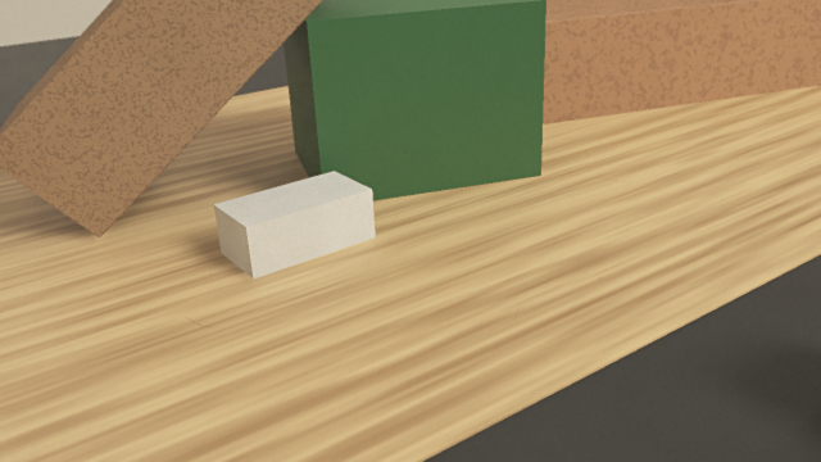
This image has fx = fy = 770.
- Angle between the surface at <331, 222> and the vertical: 0 deg
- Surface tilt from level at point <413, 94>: 90 deg
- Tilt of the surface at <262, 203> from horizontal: 0 deg
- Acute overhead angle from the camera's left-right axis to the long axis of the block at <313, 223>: 37 deg
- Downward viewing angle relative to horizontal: 24 deg
